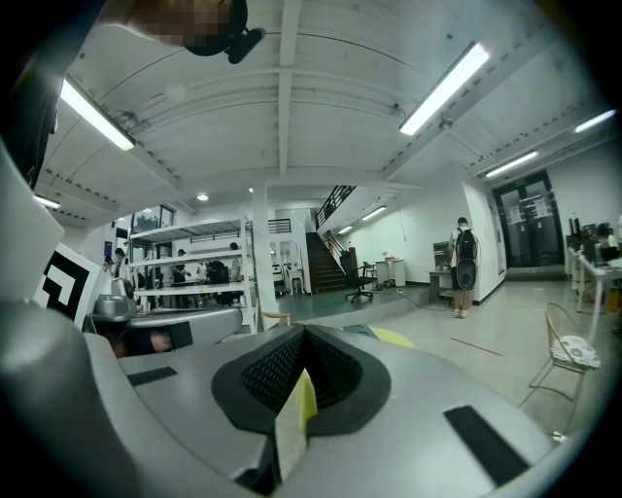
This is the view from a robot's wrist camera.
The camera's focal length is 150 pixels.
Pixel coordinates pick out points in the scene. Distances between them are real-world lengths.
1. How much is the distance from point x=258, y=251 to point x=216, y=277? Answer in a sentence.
The 3D distance between point x=258, y=251 and point x=216, y=277 comes to 1.13 m.
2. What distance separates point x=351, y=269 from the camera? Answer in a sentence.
Measured from the camera, point x=351, y=269 is 2.87 m away.
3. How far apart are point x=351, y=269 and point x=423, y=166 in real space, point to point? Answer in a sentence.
distance from point x=351, y=269 to point x=423, y=166 is roughly 2.51 m
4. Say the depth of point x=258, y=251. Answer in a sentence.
Relative to the camera, point x=258, y=251 sits at a depth of 1.99 m.
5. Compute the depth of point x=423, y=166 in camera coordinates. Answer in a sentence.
The distance from the camera to point x=423, y=166 is 2.17 m.
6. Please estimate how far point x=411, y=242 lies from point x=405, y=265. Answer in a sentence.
The vector from point x=411, y=242 to point x=405, y=265 has a length of 0.63 m.
